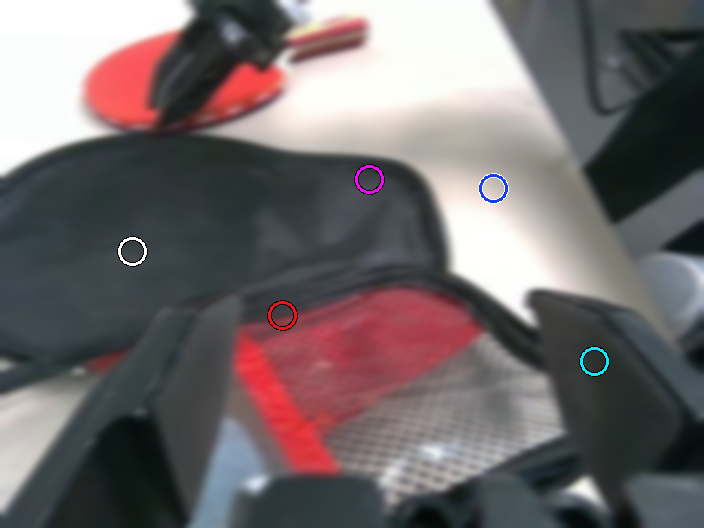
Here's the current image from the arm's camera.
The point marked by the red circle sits 20 centimetres from the camera.
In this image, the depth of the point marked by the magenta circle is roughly 28 centimetres.
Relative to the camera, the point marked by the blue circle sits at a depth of 29 centimetres.
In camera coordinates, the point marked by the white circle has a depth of 24 centimetres.
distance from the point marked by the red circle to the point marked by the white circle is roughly 10 centimetres
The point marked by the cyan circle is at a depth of 8 centimetres.
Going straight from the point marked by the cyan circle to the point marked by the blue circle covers 23 centimetres.
